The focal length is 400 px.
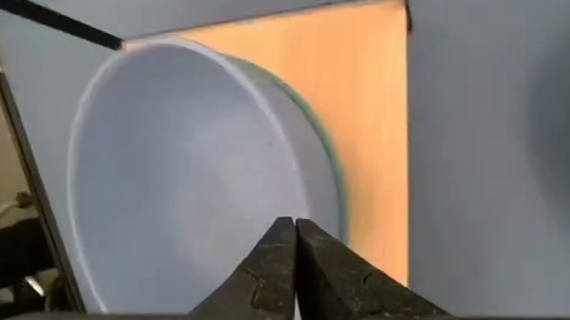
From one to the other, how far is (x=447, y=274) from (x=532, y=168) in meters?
0.084

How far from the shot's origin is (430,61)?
0.894 ft

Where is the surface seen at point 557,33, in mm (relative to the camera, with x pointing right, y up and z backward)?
(162, 76, -248)

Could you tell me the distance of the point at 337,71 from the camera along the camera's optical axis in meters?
0.248

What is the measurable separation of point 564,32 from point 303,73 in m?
0.156

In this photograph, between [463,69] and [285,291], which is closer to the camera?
[285,291]

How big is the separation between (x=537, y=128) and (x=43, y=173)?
43.6 cm

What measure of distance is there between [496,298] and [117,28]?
14.89 inches

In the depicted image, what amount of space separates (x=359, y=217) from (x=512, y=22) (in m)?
0.155

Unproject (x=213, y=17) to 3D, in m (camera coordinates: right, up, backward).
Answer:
(-0.061, 0.120, -0.329)

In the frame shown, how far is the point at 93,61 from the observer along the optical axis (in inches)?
14.86

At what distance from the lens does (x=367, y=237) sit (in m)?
0.242

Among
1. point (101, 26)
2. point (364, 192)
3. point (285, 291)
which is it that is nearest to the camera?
point (285, 291)

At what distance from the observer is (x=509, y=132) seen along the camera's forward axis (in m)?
0.255

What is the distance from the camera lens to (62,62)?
0.394m

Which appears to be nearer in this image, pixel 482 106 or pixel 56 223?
pixel 482 106

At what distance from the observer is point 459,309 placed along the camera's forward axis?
26.2cm

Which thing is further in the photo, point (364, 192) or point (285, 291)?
point (364, 192)

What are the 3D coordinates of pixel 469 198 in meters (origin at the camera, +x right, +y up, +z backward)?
(0.118, -0.025, -0.262)

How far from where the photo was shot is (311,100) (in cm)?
25.5

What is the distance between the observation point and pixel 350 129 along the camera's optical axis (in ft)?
0.804

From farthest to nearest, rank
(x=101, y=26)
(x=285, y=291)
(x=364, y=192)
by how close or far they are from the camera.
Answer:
(x=101, y=26), (x=364, y=192), (x=285, y=291)

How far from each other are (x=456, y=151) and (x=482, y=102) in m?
0.035
